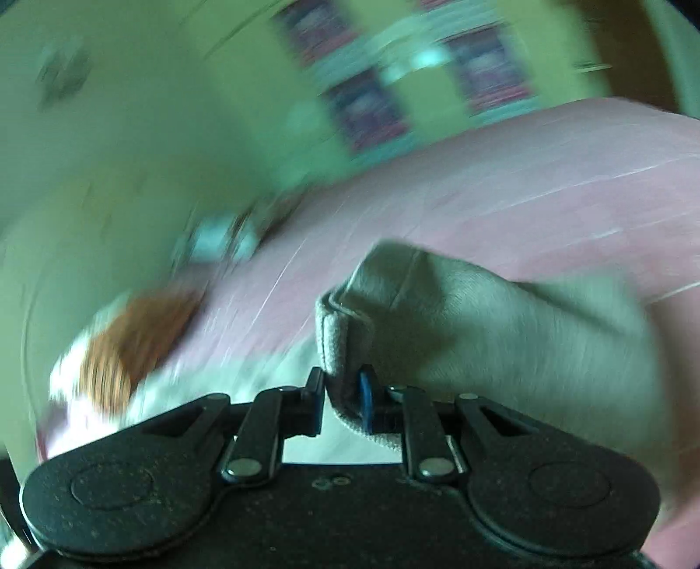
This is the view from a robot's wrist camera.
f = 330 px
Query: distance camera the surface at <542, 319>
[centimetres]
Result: approximately 19.3 centimetres
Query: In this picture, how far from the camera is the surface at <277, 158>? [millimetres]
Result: approximately 1932 millimetres
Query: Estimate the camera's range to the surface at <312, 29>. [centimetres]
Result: approximately 136.0 centimetres
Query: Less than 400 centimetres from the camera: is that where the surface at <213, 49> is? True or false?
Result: true
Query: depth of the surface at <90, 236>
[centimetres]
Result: approximately 95.1 centimetres
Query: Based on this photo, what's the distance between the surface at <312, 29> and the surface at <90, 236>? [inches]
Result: approximately 60.7 inches
